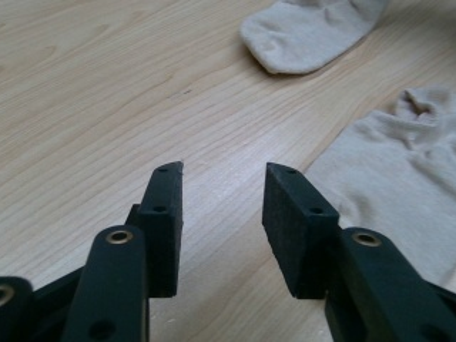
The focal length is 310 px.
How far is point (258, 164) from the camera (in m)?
0.182
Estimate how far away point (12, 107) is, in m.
0.209
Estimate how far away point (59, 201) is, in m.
0.166
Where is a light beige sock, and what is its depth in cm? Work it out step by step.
Location: (297, 34)
Opposite edges: (242, 37), (361, 37)
Size in pixels = 361 - 242 = 119 px
Actual size ≈ 10.3 cm
Depth = focal length * actual size / size in pixels = 310 * 10.3 / 119 = 26.8 cm
